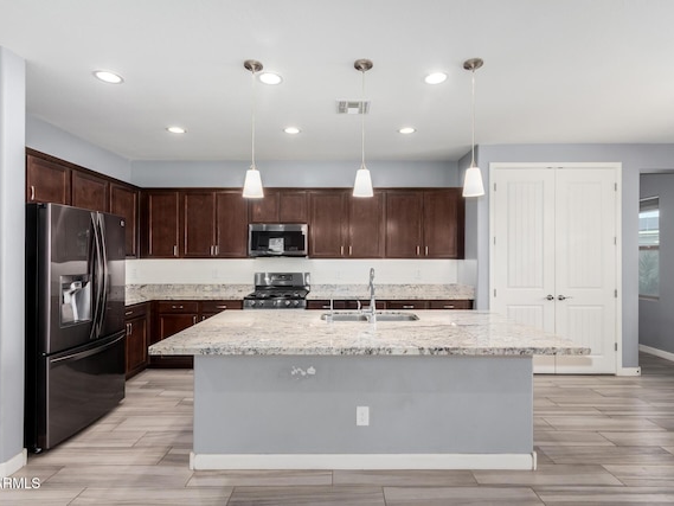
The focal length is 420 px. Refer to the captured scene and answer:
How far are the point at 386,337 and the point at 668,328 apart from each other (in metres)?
5.10

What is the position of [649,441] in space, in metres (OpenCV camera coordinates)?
(2.29, 1.38, 3.11)

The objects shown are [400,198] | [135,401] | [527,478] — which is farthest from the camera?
[400,198]

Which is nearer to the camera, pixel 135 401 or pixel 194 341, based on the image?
pixel 194 341

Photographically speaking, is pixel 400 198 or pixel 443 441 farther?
pixel 400 198

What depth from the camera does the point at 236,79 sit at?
9.97 feet

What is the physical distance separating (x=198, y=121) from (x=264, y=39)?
173cm

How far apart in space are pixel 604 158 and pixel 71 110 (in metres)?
5.44

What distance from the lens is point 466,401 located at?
8.62 ft

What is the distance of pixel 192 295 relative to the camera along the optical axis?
531 cm

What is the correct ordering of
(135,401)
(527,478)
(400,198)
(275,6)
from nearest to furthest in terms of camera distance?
(275,6) → (527,478) → (135,401) → (400,198)

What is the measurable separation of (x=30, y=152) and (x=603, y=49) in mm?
3918

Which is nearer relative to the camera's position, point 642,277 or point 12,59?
point 12,59

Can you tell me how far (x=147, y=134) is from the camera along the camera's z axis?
4.40 meters

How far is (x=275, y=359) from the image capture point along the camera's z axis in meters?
2.63

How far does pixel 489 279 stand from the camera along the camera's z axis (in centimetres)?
477

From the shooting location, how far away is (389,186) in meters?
5.58

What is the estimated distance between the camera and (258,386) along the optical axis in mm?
2627

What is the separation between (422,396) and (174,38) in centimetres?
261

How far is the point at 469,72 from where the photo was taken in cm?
293

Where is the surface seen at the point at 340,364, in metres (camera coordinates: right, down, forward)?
(0.02, 0.69, 2.63)

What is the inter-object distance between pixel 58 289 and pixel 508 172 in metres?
4.44

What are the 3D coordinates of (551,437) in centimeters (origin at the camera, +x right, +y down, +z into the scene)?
(159, 137, 314)
